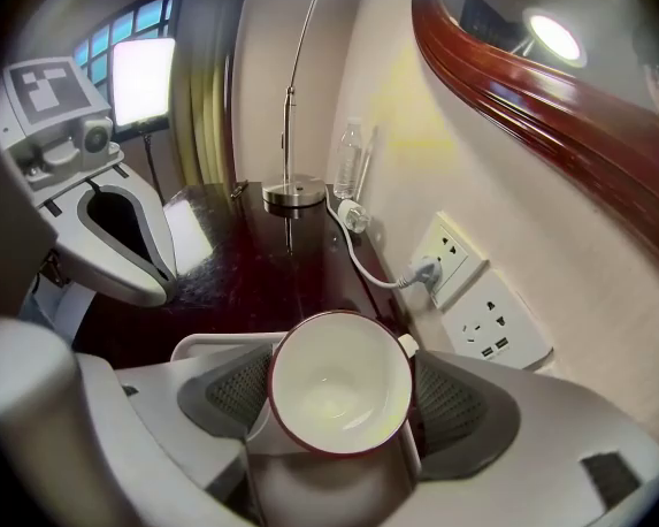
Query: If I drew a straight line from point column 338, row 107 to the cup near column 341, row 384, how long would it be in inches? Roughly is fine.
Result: Approximately 46 inches.
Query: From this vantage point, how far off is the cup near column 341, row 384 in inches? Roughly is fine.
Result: Approximately 4 inches.
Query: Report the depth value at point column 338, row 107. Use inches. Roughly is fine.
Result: Approximately 31 inches.
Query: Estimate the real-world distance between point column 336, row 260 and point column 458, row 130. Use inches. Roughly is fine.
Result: Approximately 10 inches.
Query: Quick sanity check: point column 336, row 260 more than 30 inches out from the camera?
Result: No.
